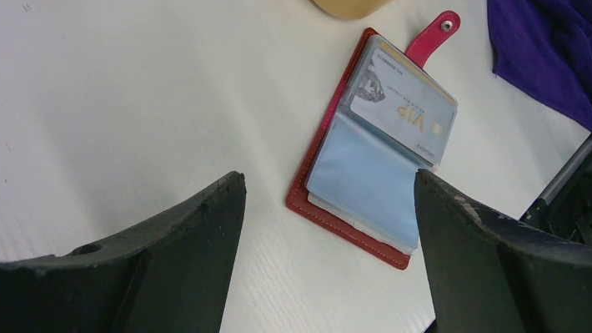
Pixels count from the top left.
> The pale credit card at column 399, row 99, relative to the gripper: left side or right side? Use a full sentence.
To line up with the pale credit card at column 399, row 99, the gripper must shift right.
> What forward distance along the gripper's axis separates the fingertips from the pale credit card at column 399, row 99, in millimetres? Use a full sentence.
The approach-axis offset between the TCP and the pale credit card at column 399, row 99 is 108 mm.
